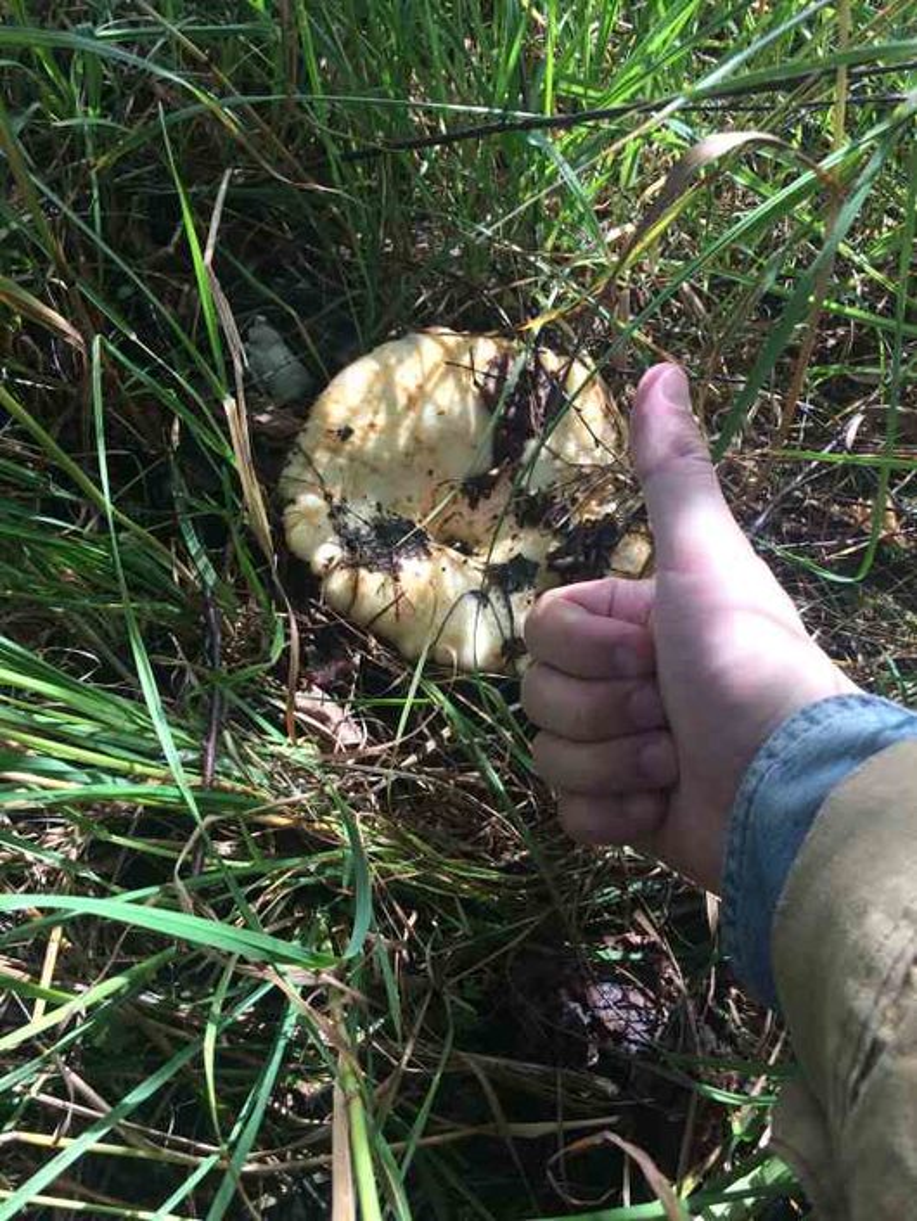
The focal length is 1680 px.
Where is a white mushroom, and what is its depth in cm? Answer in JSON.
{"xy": [457, 493], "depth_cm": 59.2}
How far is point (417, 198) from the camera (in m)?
0.596
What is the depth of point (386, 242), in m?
0.603
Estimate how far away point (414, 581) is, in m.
0.561
